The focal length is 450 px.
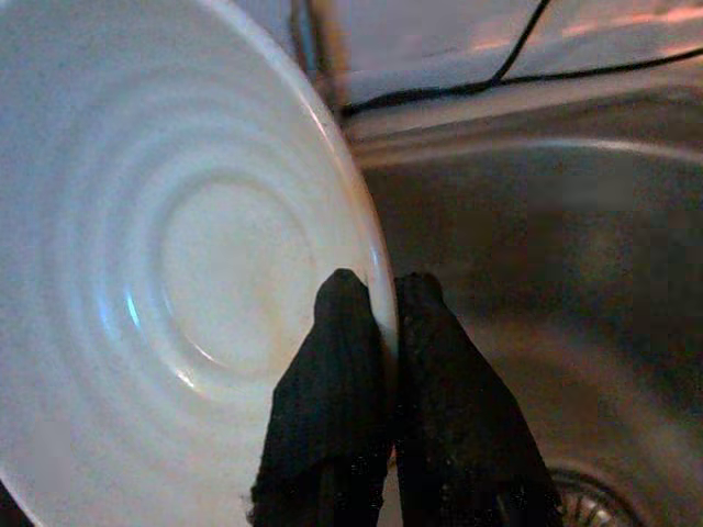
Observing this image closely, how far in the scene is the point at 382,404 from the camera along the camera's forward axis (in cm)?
6.4

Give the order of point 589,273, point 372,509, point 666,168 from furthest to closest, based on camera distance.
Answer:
1. point 589,273
2. point 666,168
3. point 372,509

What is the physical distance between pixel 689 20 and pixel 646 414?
310 millimetres

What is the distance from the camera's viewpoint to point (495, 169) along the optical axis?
30.9cm

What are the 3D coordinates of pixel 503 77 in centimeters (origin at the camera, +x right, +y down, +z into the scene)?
(13.2, -15.1, 36.5)

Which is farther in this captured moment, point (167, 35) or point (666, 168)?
point (666, 168)

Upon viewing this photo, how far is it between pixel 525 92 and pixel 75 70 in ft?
1.09

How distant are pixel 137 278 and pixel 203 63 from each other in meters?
0.08

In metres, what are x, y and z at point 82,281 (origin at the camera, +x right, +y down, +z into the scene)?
(-0.092, 0.008, 0.155)

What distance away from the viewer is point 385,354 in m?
0.07

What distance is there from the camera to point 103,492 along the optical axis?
0.15m

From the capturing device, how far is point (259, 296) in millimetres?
136

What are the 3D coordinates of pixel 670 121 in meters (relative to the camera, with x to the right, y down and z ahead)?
(0.213, -0.090, 0.285)

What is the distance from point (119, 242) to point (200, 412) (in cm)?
6.5

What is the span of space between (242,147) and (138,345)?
0.285ft

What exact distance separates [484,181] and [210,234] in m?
0.23

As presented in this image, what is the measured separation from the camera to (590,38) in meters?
0.35

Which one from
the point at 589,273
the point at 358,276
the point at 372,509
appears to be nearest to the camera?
the point at 372,509

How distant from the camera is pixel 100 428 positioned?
6.11 inches

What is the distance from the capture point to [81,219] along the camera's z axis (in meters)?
0.15

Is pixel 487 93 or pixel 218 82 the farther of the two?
pixel 487 93

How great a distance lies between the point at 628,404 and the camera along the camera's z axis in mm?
310

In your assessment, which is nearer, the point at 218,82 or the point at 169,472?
the point at 218,82
